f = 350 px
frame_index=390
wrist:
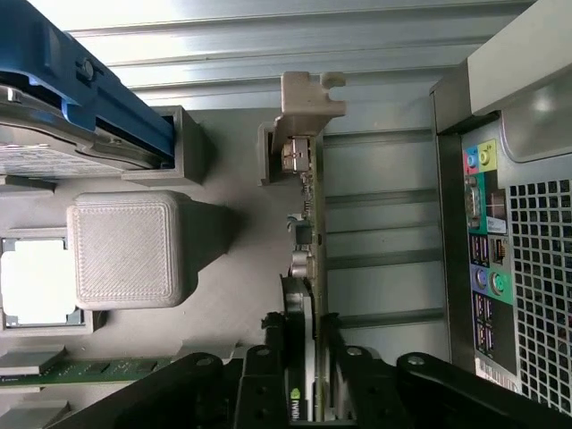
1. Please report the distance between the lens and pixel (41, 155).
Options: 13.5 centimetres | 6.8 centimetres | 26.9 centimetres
13.5 centimetres
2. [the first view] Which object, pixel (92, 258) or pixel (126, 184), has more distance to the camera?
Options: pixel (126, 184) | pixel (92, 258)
pixel (126, 184)
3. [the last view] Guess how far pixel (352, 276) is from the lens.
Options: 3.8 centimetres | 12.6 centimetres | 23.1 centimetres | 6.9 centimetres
23.1 centimetres
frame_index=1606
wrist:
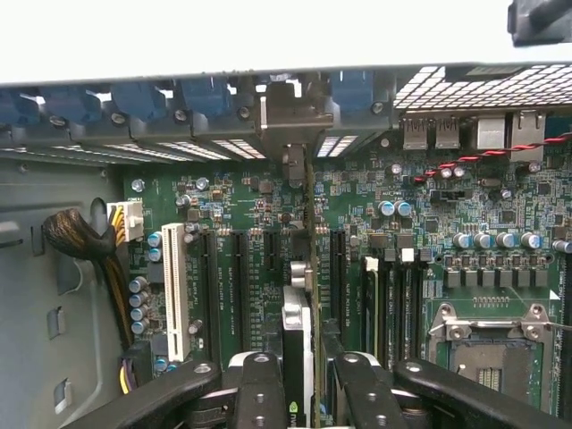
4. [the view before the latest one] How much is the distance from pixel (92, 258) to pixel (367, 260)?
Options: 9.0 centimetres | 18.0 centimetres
18.0 centimetres
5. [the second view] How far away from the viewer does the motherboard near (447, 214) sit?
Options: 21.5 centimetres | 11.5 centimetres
21.5 centimetres
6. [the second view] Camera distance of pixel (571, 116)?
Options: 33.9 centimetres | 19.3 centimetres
19.3 centimetres
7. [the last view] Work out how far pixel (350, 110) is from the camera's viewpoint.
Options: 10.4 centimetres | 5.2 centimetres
10.4 centimetres
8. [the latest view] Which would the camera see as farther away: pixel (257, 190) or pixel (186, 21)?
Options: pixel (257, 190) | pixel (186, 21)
pixel (257, 190)
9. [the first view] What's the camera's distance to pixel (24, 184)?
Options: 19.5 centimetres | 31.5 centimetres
19.5 centimetres
